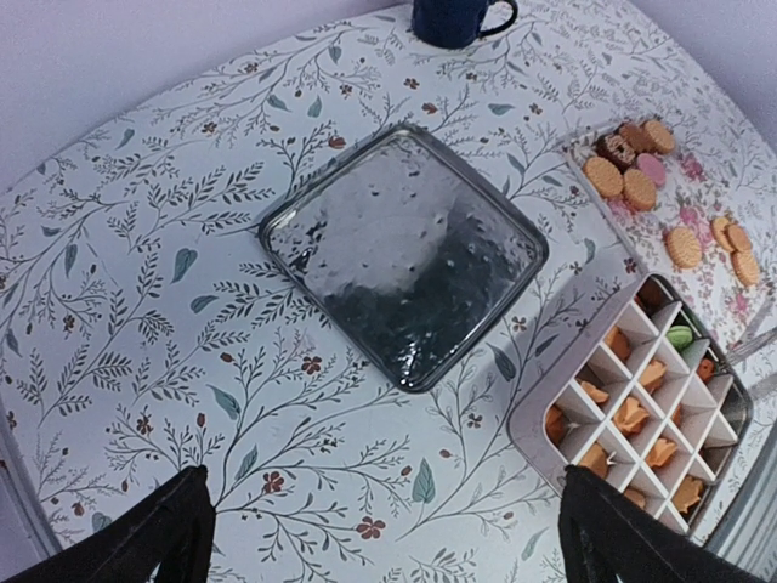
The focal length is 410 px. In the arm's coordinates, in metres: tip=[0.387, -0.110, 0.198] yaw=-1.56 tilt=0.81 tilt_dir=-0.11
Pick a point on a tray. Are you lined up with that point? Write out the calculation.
Tray: pixel (410, 252)
Where the gripper would land, going straight down: (353, 456)
Error right in the image ~ 0.043 m
Error up in the image ~ 0.158 m
Image right, in the arm's axes = (cos(yaw), sin(yaw)) = (cos(-1.56), sin(-1.56)) = (0.011, -1.000)
Image up, in the arm's axes = (-sin(yaw), cos(yaw)) = (1.000, 0.011)
Move = error right * image right + error up * image up = 0.043 * (0.011, -1.000) + 0.158 * (1.000, 0.011) = (0.158, -0.041) m
Target = tip + move = (0.387, -0.110) + (0.158, -0.041) = (0.545, -0.151) m
Distance to move = sqrt(0.158**2 + (-0.041)**2) = 0.163 m
Lined up (within 0.02 m)? 0.163 >= 0.02, so no
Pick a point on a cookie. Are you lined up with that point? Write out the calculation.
Cookie: pixel (600, 170)
Where the gripper would land, going straight down: (353, 456)
Error right in the image ~ 0.244 m
Error up in the image ~ 0.259 m
Image right, in the arm's axes = (cos(yaw), sin(yaw)) = (cos(-1.56), sin(-1.56)) = (0.011, -1.000)
Image up, in the arm's axes = (-sin(yaw), cos(yaw)) = (1.000, 0.011)
Move = error right * image right + error up * image up = 0.244 * (0.011, -1.000) + 0.259 * (1.000, 0.011) = (0.262, -0.241) m
Target = tip + move = (0.387, -0.110) + (0.262, -0.241) = (0.649, -0.351) m
Distance to move = sqrt(0.262**2 + (-0.241)**2) = 0.356 m
Lined up (within 0.02 m)? 0.356 >= 0.02, so no
